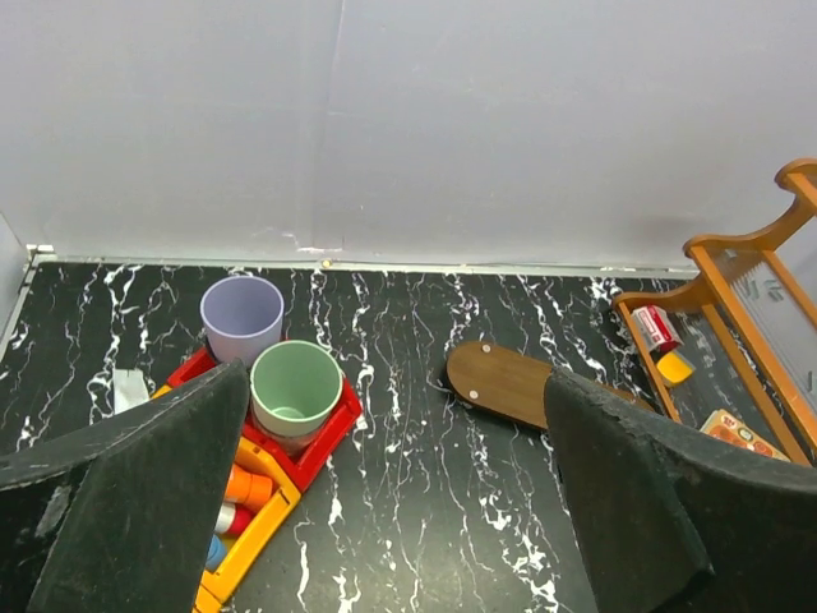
(1) Relative to my fingertips, how far to the side is the lilac cup at (x=241, y=317), in cm?
Solution: Left: 16.7 cm.
(2) Would a 10 cm advance of the TCP along its approach vector fall short of the lilac cup at (x=241, y=317)?
Solution: Yep.
